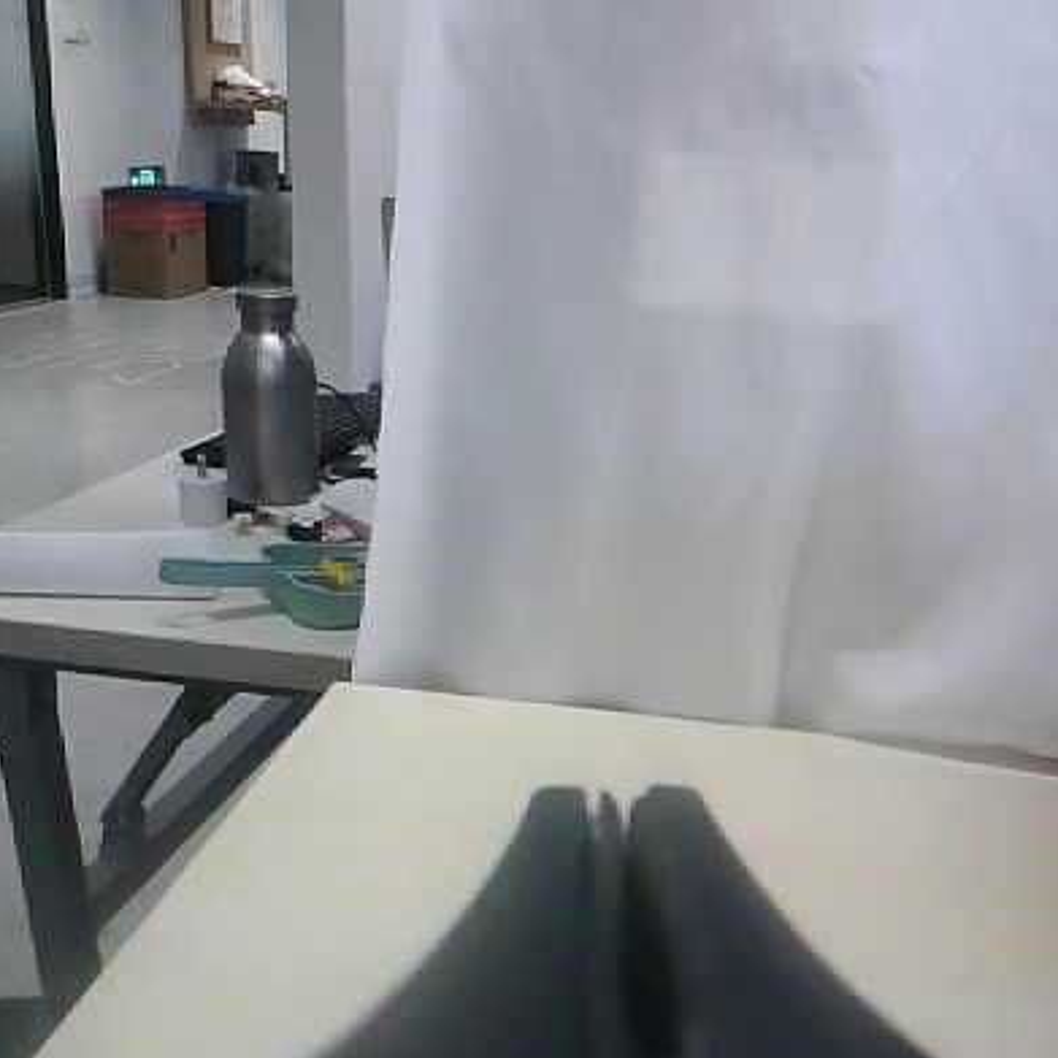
The span of the metal bottle located at (269, 366) from edge to edge is 0.064 meters.
From where the picture was taken, the metal bottle located at (269, 366) is about 0.946 meters away.
The true length of the metal bottle located at (269, 366), not its pixel size, is 0.153 meters.
